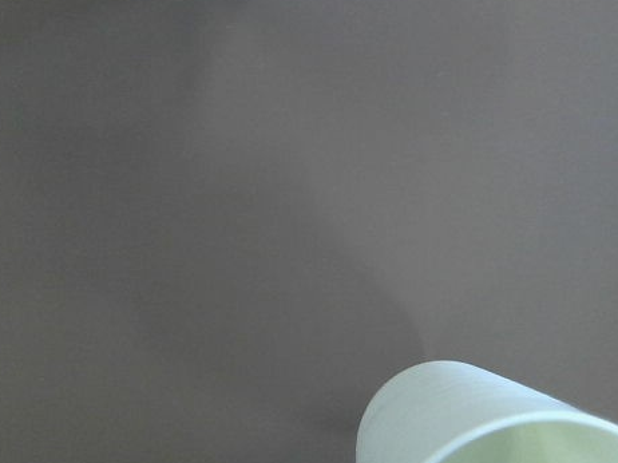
[request] please estimate depth for pixel (98, 230)
[reply] It's about 23.4 cm away.
[request] What distance separates pixel (67, 351) from the camera?
[reply] It's about 23.5 cm away.
[request] Give the depth of pixel (51, 216) relative to the camera.
[reply] I'd say 23.3 cm.
[request] What's the depth of pixel (26, 400) in this frame?
[reply] Roughly 23.5 cm from the viewpoint.
[request] Tell me the distance from the viewpoint to pixel (262, 446).
[reply] It's 24.3 cm away.
[request] distance from camera to pixel (32, 167)?
[reply] That's 23.1 cm.
[request] Could you estimate how far pixel (349, 313) is from the camera?
[reply] Looks like 24.4 cm.
